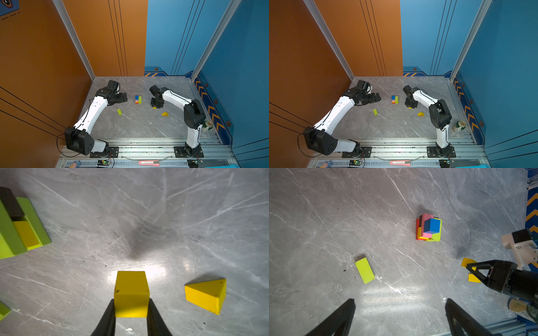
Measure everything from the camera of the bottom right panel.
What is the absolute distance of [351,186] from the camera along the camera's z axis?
246 millimetres

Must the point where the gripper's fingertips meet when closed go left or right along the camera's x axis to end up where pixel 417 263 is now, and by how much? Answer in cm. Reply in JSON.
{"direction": "right", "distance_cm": 5.7}

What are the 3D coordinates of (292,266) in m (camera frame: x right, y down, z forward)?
(-0.246, 0.035, 0.216)

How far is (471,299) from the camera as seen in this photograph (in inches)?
15.29

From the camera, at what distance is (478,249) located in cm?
39.0

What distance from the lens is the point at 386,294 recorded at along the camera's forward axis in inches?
11.13

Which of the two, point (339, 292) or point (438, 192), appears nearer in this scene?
point (339, 292)

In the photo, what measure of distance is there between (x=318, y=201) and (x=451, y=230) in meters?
0.404

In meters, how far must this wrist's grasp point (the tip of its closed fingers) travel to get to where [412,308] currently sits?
0.254

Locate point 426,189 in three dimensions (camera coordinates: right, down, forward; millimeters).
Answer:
(85, -187, 310)

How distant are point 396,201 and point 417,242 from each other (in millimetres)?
134

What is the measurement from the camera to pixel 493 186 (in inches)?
15.94

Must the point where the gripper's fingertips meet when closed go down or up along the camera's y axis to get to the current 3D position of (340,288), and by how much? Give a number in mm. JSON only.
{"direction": "down", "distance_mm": 42}

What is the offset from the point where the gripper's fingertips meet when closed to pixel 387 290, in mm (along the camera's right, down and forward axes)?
(-35, 62, 190)

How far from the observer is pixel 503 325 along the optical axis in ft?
1.518

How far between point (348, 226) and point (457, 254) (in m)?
0.380

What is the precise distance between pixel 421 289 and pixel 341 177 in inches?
14.76

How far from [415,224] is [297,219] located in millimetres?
299

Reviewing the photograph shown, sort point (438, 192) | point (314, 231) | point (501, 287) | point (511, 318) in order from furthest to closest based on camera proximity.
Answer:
point (511, 318) > point (438, 192) > point (314, 231) > point (501, 287)

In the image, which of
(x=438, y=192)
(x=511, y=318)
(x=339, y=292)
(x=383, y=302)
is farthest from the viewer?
(x=511, y=318)

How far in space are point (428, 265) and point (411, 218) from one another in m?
0.156

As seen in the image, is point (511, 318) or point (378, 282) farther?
point (511, 318)

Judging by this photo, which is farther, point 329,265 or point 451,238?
point 451,238

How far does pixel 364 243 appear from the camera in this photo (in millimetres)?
260

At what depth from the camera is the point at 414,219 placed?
11.85 inches

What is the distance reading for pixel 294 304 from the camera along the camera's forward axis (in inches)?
8.66

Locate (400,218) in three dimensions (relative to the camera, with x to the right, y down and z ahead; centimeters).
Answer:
(0.1, -9.1, 28.7)
